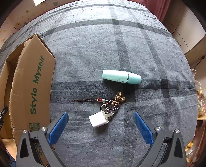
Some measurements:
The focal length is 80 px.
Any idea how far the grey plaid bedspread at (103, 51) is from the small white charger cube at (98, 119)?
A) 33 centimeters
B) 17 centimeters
B
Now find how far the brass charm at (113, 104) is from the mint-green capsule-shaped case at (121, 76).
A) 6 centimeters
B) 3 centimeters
A
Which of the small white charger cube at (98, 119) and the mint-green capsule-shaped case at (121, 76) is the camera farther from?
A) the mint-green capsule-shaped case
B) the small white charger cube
A
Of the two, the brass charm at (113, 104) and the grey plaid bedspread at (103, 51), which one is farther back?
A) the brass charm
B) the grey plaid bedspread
B
